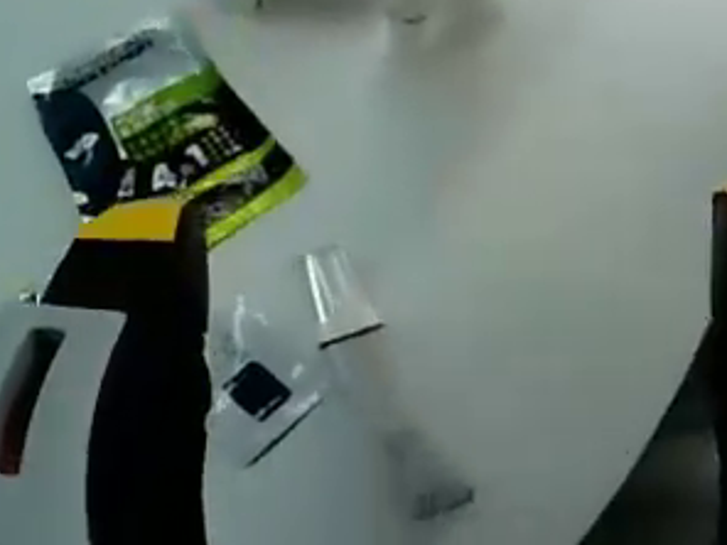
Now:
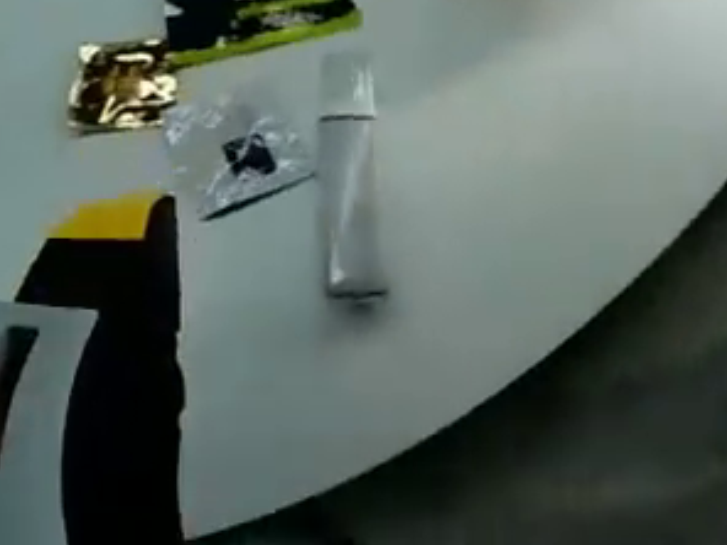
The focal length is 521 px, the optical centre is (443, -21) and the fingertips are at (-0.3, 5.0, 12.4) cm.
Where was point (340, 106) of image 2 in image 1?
[338, 325]
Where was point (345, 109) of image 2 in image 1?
[344, 327]
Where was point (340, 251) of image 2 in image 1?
[407, 483]
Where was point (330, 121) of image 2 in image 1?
[333, 345]
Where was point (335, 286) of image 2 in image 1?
[418, 508]
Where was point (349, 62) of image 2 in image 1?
[324, 258]
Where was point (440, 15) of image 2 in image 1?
[388, 134]
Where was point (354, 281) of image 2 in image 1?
[432, 494]
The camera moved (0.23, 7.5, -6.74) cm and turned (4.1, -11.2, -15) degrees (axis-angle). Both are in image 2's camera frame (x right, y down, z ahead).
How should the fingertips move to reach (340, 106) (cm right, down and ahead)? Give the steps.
In image 1: (338, 325)
Lens distortion: too large to triangulate
Estimated depth ≈ 23.4 cm
Right of the camera ≈ -4.8 cm
Down from the camera ≈ 5.9 cm
From the fingertips = (right, down, depth) - fingertips = (-4.8, 5.9, 23.4) - (-0.3, 5.0, 12.4) = (-4.5, 0.9, 11.0) cm
Would closing now pinch that exact spot? no
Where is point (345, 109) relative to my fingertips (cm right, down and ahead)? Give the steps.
In image 1: (344, 327)
Lens distortion: too large to triangulate
Estimated depth ≈ 23.3 cm
Right of the camera ≈ -4.6 cm
Down from the camera ≈ 6.0 cm
From the fingertips = (right, down, depth) - fingertips = (-4.6, 6.0, 23.3) - (-0.3, 5.0, 12.4) = (-4.3, 1.0, 10.9) cm
Would closing now pinch that exact spot? no
